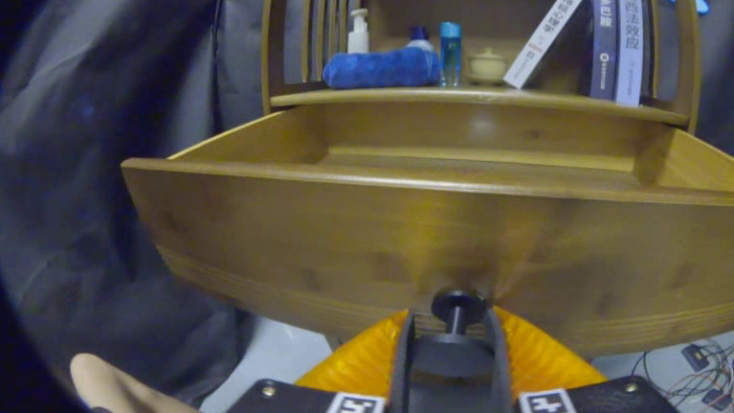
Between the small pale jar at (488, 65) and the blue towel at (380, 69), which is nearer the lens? The blue towel.
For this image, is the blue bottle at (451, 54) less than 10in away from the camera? No.
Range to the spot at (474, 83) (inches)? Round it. 20in.
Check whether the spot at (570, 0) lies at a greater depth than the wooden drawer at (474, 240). Yes.
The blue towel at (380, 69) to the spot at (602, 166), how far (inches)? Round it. 14in.
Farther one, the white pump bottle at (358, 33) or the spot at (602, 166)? The white pump bottle at (358, 33).
